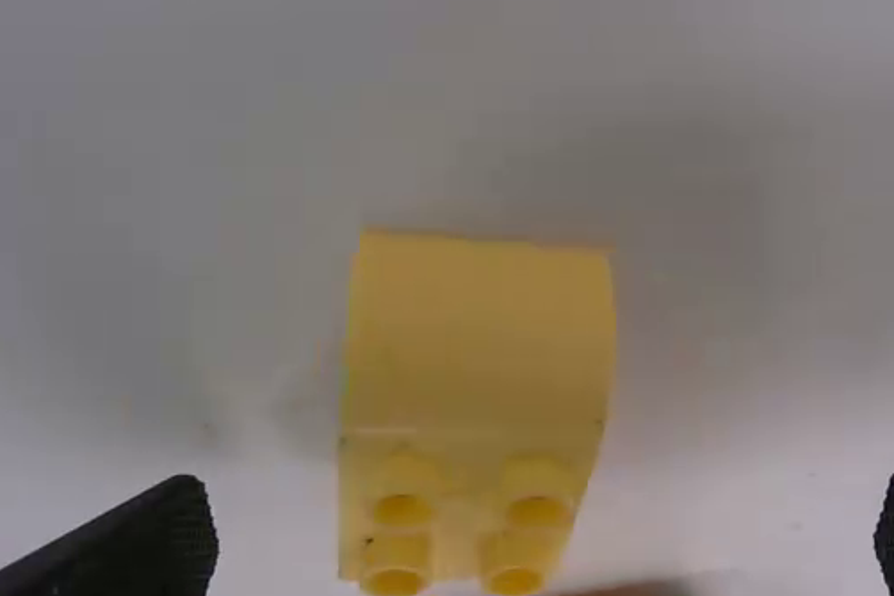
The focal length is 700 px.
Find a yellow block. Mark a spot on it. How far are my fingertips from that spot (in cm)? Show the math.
Where the fingertips would meet: at (549, 511), depth ~ 9.5 cm
Yellow block: at (481, 340), depth ~ 8.3 cm
Forward = object depth - fingertip depth = 8.3 - 9.5 = -1.2 cm
Right of the fingertips ~ -0.8 cm
Down from the fingertips ~ -2.5 cm
Straight-line distance = sqrt(forward**2 + right**2 + down**2) = sqrt((-1.2)**2 + (-0.8)**2 + (-2.5)**2) = 2.9 cm
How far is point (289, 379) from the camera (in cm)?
10.2
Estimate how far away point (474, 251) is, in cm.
8.8
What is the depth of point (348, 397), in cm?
8.0
